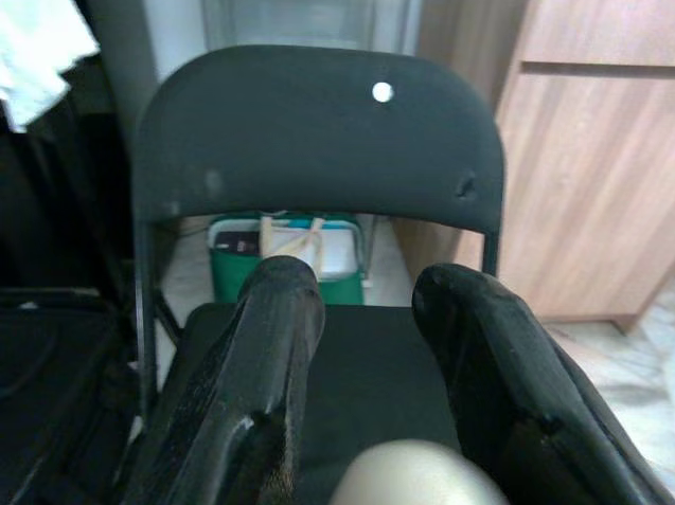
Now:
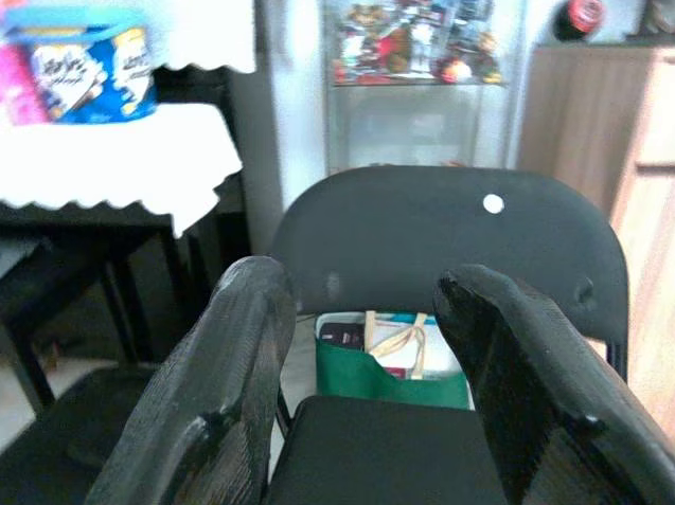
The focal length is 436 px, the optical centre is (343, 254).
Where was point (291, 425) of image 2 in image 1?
[182, 334]
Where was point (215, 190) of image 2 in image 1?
[63, 75]
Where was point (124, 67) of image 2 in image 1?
out of view
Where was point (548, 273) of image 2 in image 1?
[434, 167]
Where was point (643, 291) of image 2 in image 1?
[519, 189]
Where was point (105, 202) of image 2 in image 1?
out of view
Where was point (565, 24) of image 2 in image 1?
out of view
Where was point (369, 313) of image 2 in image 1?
[265, 220]
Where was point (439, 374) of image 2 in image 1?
[335, 276]
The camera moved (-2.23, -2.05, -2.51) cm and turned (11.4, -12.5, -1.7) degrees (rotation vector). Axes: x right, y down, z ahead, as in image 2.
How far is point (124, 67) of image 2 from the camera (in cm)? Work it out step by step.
Same point in image 1: out of view, so can't triangulate
Estimated depth ≈ 72.7 cm
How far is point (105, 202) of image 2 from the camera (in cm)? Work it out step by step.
Same point in image 1: out of view, so can't triangulate
Estimated depth ≈ 71.8 cm
